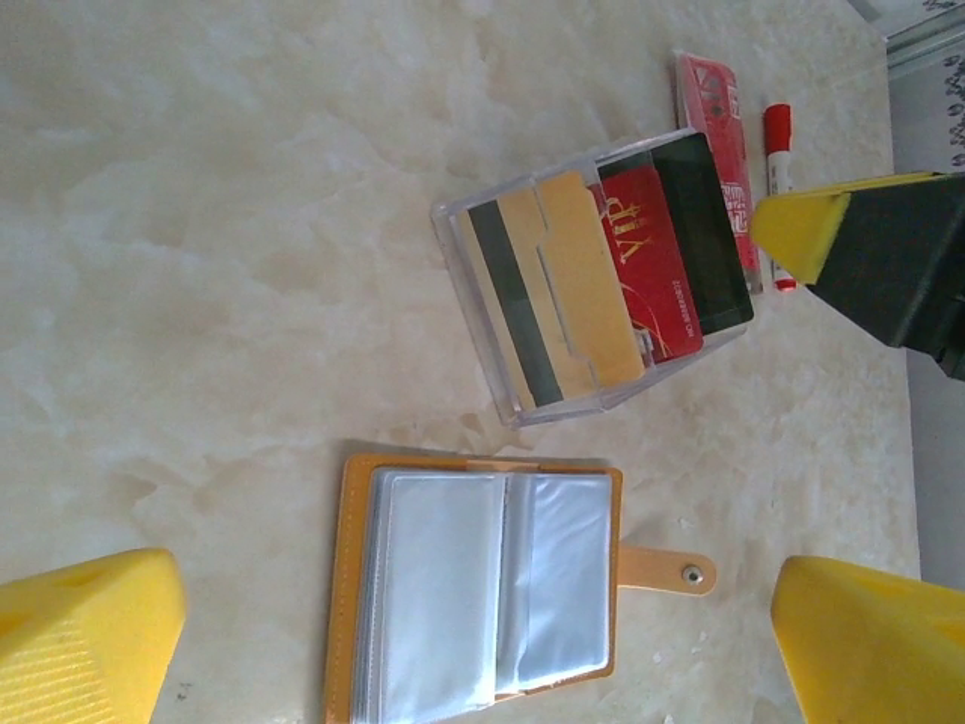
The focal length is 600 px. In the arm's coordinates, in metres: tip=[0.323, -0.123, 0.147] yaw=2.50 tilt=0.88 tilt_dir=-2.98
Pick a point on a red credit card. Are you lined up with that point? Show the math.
Red credit card: at (638, 225)
Where the gripper would land if lowered vertically: (217, 511)
Offset right in the picture ≈ 0.154 m
Offset up in the picture ≈ 0.119 m
Picture right, in the arm's axes = (cos(yaw), sin(yaw)) = (cos(2.50), sin(2.50)) = (-0.801, 0.598)
Picture up, in the arm's axes = (-sin(yaw), cos(yaw)) = (-0.598, -0.801)
Move = offset right × picture right + offset up × picture up = 0.154 × (-0.801, 0.598) + 0.119 × (-0.598, -0.801) = (-0.195, -0.003) m
Target = tip + move = (0.323, -0.123) + (-0.195, -0.003) = (0.128, -0.126) m
Distance to move = √((-0.195)² + (-0.003)²) = 0.195 m
Lined up (within 0.02 m)? 0.195 ≥ 0.02, so no
